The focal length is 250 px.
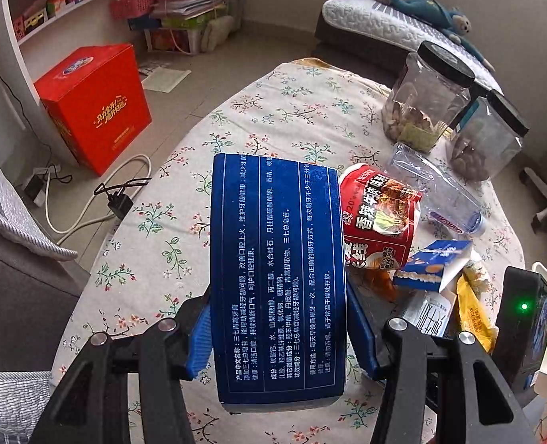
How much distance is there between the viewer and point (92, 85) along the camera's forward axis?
39.2cm

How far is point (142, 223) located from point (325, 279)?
0.722 ft

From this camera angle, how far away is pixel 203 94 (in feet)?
2.457

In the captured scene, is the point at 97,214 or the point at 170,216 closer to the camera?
the point at 170,216

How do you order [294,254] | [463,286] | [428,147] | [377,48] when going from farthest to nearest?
[377,48] > [428,147] > [463,286] > [294,254]

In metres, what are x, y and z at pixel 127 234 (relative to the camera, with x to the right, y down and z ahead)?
(-0.161, 0.015, 0.236)

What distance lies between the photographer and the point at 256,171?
0.342 feet

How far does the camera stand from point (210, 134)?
12.17 inches

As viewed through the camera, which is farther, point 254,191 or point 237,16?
point 237,16

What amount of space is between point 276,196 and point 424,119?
1.048 feet

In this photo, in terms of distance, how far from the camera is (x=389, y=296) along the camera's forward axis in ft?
0.750

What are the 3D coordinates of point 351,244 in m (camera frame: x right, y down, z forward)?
(0.071, 0.021, 0.216)

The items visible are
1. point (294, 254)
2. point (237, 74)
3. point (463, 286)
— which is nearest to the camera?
point (294, 254)

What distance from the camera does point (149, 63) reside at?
854 mm

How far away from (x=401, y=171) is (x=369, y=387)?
24.6 cm

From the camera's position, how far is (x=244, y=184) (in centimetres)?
10.2

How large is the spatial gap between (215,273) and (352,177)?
0.181 metres

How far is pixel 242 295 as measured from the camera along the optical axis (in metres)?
0.094

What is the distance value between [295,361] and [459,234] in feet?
1.055

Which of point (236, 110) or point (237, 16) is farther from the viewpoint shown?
point (237, 16)

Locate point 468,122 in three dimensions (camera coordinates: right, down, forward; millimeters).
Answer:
(324, -166, 289)

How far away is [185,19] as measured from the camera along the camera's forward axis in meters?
0.664

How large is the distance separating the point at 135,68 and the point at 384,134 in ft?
2.053
